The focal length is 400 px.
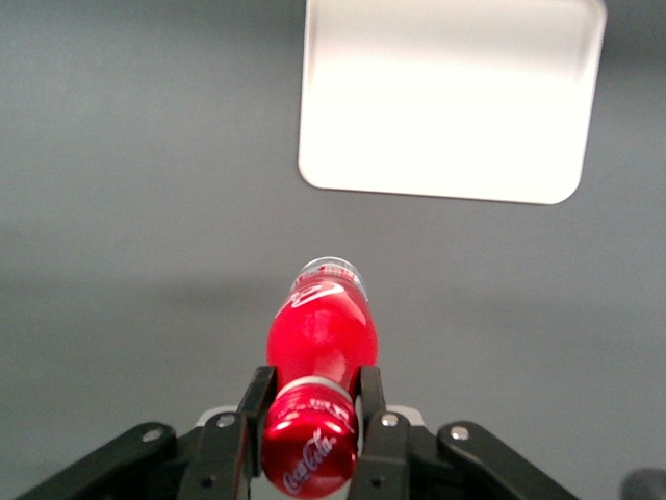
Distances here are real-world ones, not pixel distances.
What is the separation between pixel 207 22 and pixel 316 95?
0.17m

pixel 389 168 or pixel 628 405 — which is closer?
pixel 389 168

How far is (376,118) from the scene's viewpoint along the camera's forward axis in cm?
53.2

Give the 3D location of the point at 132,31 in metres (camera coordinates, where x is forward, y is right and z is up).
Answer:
(0.510, -0.263, 0.281)

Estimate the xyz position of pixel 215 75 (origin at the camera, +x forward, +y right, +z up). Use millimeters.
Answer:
(521, -159, 229)

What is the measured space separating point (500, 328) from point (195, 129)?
0.52 meters

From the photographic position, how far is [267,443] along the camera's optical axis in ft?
0.38

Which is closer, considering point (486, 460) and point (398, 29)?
point (486, 460)

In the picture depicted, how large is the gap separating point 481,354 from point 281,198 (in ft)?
1.22

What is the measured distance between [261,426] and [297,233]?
0.44 meters

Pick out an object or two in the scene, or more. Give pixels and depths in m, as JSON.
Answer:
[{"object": "bottle", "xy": [321, 339], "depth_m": 0.159}]

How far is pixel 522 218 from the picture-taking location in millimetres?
560

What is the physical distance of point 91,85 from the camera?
522 mm

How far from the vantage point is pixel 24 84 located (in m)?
0.52

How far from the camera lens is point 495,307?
584mm

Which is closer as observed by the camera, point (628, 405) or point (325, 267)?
point (325, 267)

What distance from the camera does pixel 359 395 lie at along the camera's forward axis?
0.14 metres

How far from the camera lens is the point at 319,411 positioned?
0.380ft
